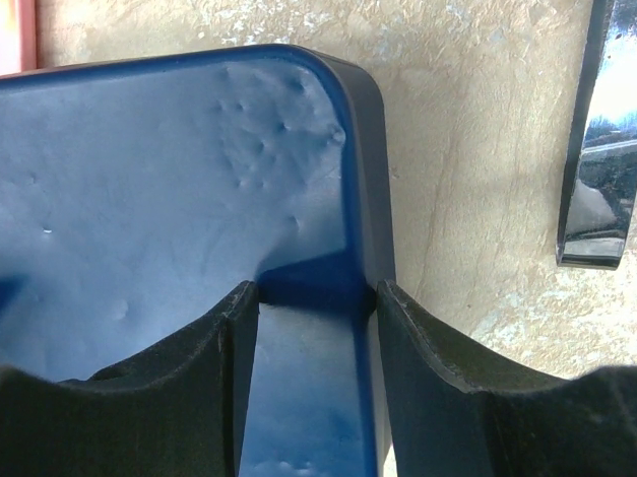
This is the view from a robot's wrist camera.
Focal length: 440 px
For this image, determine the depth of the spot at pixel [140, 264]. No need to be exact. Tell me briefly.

Depth: 158 mm.

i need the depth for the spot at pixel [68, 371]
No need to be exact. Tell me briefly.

Estimated at 182 mm.

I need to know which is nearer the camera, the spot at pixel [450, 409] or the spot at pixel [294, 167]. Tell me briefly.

Closer: the spot at pixel [450, 409]

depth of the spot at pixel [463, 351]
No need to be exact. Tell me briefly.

Somewhere near 86 mm.

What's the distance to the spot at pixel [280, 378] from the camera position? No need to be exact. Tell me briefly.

It's roughly 154 mm from the lens.

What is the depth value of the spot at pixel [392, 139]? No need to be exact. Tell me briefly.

That's 188 mm.

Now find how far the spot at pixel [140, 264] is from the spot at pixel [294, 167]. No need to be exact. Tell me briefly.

Around 69 mm, point to point.

